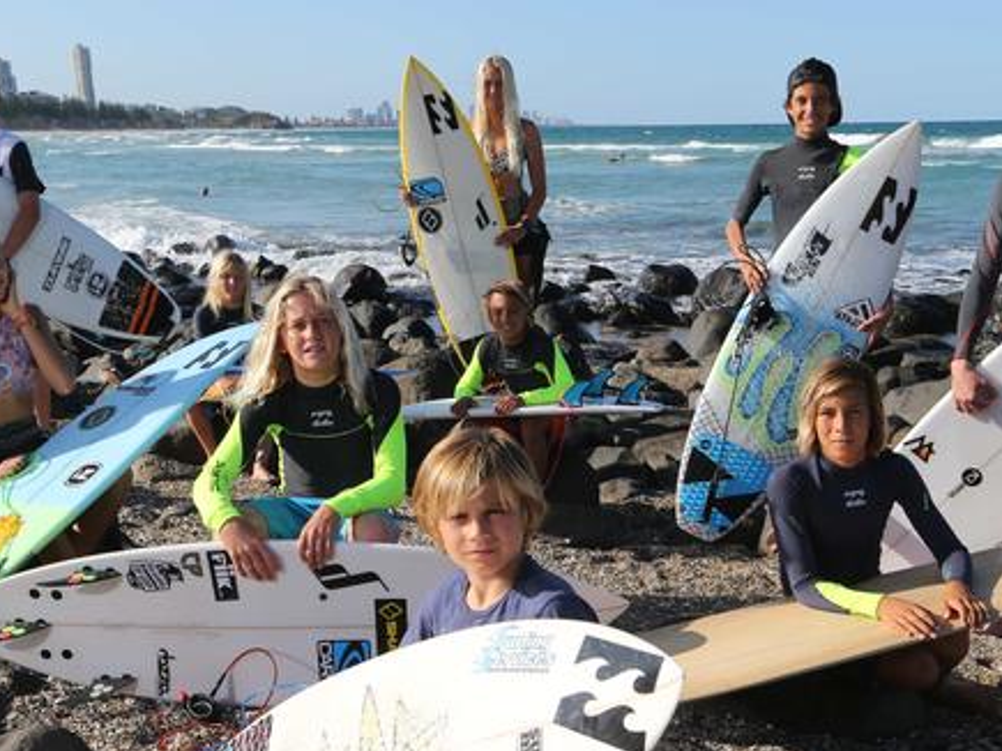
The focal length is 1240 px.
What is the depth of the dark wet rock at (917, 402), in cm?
689.1
